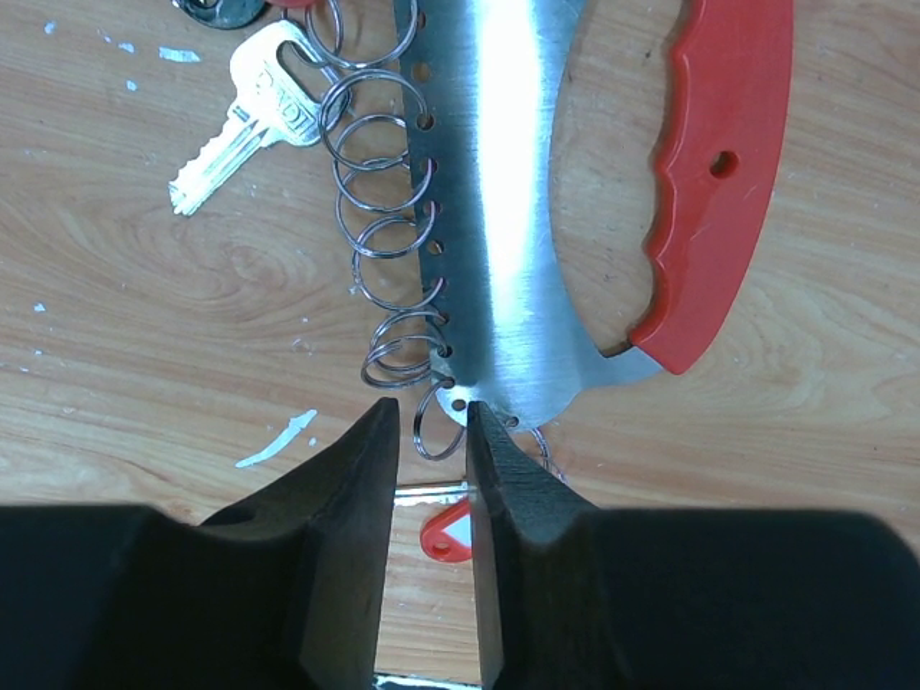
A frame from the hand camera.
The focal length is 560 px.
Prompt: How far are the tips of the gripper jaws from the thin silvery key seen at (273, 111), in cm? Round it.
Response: 8

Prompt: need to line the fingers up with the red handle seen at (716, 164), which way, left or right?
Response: right

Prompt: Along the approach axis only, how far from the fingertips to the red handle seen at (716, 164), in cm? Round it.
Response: 4

